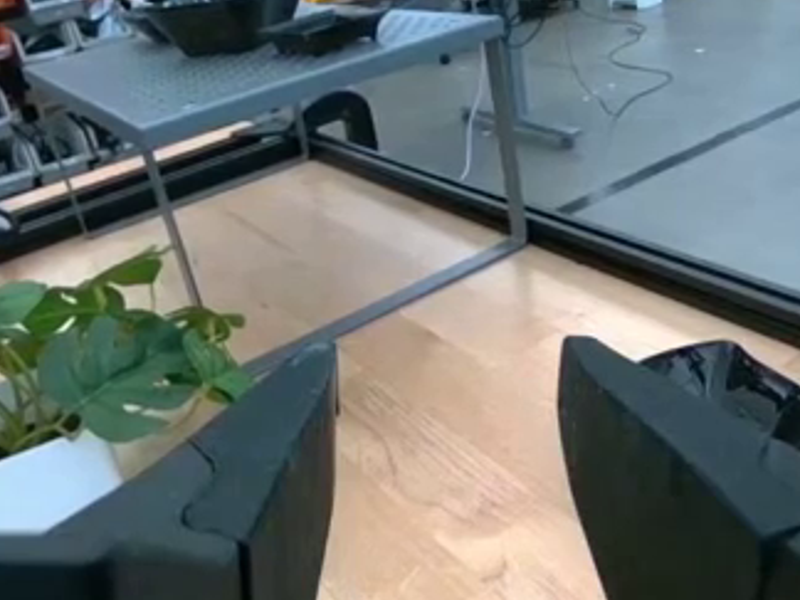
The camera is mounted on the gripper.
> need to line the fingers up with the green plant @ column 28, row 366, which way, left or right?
left
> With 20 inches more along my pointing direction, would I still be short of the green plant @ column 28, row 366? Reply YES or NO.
NO
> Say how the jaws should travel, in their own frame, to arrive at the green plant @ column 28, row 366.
left by 5.6 inches / down by 4.0 inches / forward by 7.0 inches
